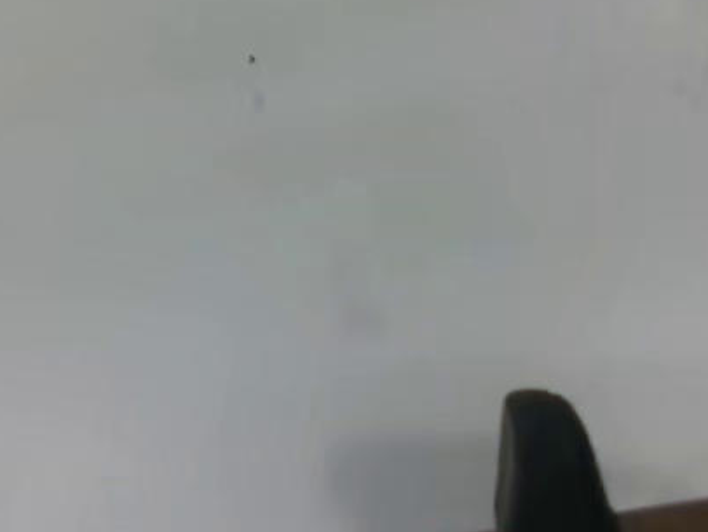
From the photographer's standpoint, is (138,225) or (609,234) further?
(138,225)

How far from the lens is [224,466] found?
48.3 centimetres

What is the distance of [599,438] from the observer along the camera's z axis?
0.46 meters

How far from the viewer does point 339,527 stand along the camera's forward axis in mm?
472

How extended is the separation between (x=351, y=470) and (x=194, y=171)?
0.511 feet

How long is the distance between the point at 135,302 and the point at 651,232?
23.5 cm

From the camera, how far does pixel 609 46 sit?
0.48 metres

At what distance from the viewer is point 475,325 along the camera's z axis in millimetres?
473

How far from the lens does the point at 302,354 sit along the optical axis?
0.48 m

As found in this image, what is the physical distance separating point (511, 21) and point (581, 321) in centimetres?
14.0

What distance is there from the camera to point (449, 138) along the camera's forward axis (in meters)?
0.48

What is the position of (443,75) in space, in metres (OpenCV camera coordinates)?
(0.041, -0.088, 0.489)

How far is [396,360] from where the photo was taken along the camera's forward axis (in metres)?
0.48

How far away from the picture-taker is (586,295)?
1.535ft

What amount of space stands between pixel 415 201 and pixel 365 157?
0.03m

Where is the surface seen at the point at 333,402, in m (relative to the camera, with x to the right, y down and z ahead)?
(-0.009, 0.061, 0.479)

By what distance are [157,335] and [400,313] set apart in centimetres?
11.3

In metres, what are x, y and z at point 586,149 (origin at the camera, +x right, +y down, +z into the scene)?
(0.103, -0.052, 0.475)

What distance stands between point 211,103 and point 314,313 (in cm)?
11.2

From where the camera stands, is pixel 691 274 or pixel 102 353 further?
pixel 102 353
